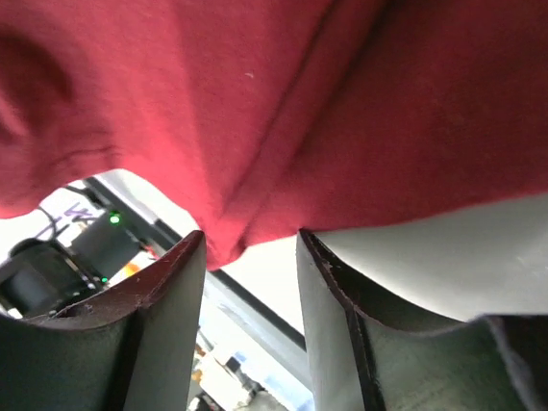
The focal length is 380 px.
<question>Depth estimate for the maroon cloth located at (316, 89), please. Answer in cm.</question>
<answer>Approximately 9 cm</answer>
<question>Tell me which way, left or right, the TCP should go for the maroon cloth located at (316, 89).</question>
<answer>Right</answer>
